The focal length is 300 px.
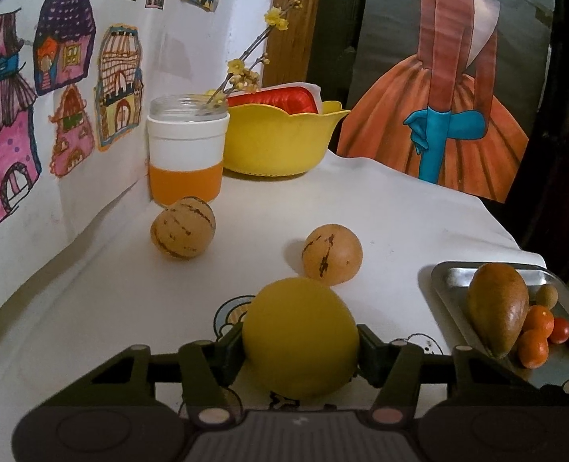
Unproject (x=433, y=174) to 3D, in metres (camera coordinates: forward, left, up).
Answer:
(0.758, -0.421, 0.169)

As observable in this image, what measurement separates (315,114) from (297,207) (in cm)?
10.7

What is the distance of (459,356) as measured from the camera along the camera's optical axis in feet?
0.267

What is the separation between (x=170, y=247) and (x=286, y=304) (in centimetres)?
11.7

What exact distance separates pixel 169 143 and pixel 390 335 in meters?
0.243

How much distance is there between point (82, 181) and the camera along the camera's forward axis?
174mm

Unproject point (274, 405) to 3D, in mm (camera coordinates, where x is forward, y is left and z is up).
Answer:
(130, 6, -87)

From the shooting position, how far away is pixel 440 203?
1.343 feet

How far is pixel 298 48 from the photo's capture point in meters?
0.444

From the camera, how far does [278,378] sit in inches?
4.39

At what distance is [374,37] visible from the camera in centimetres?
58.8

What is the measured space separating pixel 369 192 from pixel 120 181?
0.308 meters

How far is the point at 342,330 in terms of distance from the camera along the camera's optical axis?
117mm

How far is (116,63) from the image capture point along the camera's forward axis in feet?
0.595

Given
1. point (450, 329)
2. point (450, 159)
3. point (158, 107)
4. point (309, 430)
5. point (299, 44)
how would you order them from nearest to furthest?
point (309, 430)
point (450, 329)
point (158, 107)
point (299, 44)
point (450, 159)

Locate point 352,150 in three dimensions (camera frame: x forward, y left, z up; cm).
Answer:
(75.1, -17.8, 21.5)

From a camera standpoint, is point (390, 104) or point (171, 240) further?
point (390, 104)

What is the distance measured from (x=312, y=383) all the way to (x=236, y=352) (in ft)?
0.112

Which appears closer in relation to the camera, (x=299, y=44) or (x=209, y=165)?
(x=209, y=165)

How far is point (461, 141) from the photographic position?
69.8 centimetres

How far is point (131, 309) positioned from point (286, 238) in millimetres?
148

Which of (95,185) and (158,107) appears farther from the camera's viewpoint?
(158,107)

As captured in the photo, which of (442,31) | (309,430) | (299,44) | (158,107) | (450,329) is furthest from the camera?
(442,31)
